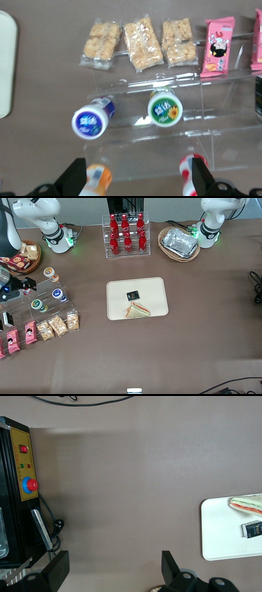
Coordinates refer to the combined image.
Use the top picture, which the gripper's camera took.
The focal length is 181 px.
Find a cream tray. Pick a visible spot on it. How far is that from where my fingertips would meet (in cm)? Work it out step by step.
Where the fingertips would meet: at (140, 159), depth ≈ 15.5 cm
Cream tray: at (5, 64), depth ≈ 44.3 cm
Forward = object depth - fingertip depth = 44.3 - 15.5 = 28.8 cm
Right of the fingertips ≈ -35.2 cm
Down from the fingertips ≈ -13.5 cm
Total distance = sqrt(forward^2 + right^2 + down^2) = sqrt(28.8^2 + (-35.2)^2 + (-13.5)^2) = 47.4 cm
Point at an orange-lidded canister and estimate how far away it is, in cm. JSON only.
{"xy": [94, 188], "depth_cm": 27.2}
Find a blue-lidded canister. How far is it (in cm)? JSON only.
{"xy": [91, 120], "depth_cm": 29.0}
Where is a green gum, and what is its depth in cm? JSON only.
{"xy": [165, 108], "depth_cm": 28.5}
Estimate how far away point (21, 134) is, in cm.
48.4
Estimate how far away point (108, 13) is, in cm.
41.4
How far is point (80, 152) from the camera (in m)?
0.492
